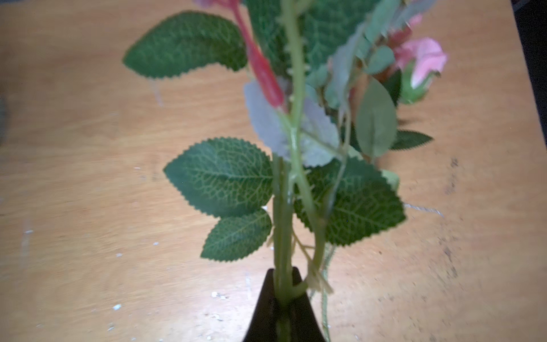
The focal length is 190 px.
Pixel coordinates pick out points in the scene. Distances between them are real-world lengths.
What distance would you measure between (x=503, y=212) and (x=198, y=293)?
0.384m

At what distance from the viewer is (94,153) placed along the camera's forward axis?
0.798 feet

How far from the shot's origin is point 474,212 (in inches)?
9.21

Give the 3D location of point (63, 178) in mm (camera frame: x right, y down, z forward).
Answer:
(-270, 11, 241)

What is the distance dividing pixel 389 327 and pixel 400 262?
7.3 centimetres

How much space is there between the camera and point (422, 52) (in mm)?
186

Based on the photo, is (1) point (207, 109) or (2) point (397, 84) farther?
(1) point (207, 109)

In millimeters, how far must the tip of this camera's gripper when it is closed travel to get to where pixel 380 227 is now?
54

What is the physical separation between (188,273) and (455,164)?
35.2 centimetres

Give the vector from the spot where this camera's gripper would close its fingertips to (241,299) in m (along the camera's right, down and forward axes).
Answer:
(-0.044, 0.096, 0.136)

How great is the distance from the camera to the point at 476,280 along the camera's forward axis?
9.02 inches

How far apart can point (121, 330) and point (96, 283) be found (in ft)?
0.200

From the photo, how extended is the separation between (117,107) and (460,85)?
440mm

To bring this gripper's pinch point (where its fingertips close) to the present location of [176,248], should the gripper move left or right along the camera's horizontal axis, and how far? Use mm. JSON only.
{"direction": "left", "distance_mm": 124}

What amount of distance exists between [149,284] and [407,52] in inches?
14.97

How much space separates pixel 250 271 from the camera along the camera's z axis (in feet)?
0.763

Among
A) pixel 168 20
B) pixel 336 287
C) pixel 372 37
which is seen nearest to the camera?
pixel 168 20

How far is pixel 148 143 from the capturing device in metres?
0.243

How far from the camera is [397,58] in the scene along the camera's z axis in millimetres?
203

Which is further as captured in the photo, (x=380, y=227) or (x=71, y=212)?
(x=71, y=212)

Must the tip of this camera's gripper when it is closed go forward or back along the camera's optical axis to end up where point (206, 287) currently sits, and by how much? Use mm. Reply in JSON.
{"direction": "forward", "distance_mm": 137}

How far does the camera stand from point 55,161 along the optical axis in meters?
0.243

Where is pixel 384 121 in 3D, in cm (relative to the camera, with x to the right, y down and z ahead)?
(10.3, -4.3, 18.4)

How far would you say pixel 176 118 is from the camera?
24.5 centimetres

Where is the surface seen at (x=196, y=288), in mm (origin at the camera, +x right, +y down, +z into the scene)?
(-98, 135, 232)

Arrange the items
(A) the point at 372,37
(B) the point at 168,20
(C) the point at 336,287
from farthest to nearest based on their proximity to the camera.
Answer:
(C) the point at 336,287 → (A) the point at 372,37 → (B) the point at 168,20

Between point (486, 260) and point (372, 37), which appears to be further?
point (486, 260)
